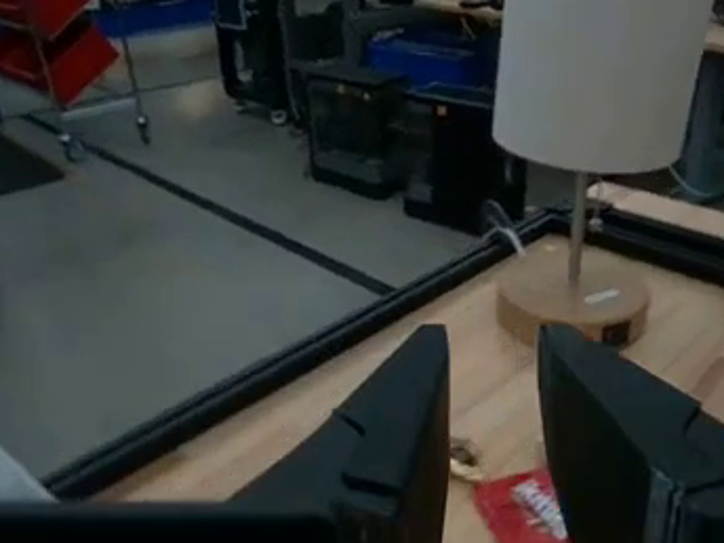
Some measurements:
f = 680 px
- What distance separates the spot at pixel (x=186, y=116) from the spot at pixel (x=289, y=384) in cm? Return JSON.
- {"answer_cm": 418}
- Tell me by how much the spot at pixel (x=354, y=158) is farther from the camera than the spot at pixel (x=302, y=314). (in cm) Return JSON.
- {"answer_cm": 88}
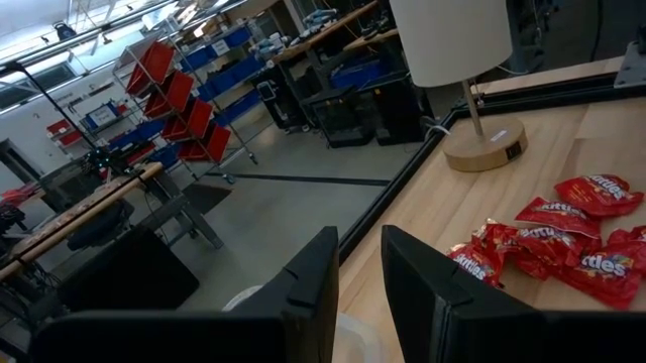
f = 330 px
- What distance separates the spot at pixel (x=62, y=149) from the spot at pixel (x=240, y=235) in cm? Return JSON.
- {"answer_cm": 362}
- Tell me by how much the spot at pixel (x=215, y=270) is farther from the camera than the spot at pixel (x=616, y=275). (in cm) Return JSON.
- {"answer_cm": 217}
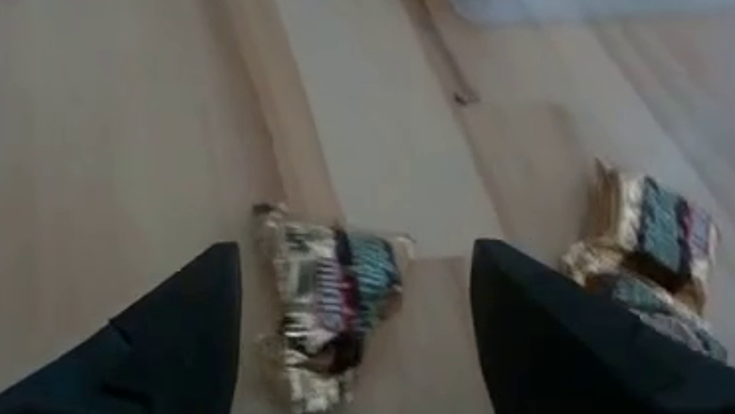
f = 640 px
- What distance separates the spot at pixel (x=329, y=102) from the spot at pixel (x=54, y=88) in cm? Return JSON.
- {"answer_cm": 8}
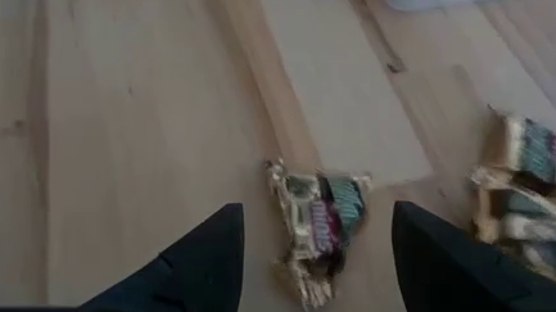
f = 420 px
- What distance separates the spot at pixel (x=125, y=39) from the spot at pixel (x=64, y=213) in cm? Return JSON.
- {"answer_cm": 8}
